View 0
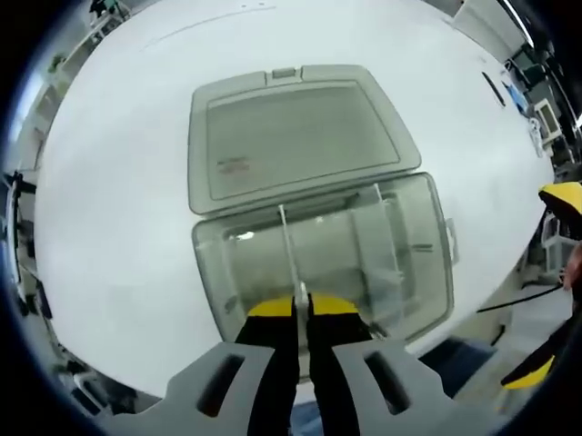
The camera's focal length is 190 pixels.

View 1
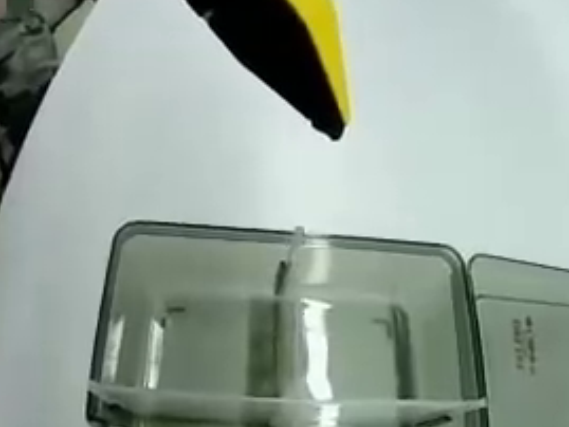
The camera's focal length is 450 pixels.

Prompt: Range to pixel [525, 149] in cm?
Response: around 25.3 cm

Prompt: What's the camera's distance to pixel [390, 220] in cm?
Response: around 20.6 cm

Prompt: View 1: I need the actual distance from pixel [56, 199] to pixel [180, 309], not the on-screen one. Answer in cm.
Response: around 8.5 cm

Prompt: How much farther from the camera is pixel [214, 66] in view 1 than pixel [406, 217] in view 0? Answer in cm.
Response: 10.0 cm

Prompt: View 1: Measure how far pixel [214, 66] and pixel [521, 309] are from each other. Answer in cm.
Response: around 20.7 cm

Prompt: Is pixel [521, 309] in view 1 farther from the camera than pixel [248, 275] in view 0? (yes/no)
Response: yes

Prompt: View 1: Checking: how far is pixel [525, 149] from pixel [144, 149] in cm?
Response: around 22.5 cm

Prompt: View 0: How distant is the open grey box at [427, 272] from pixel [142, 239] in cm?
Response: around 25.5 cm

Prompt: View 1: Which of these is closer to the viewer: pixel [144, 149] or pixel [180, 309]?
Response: pixel [180, 309]

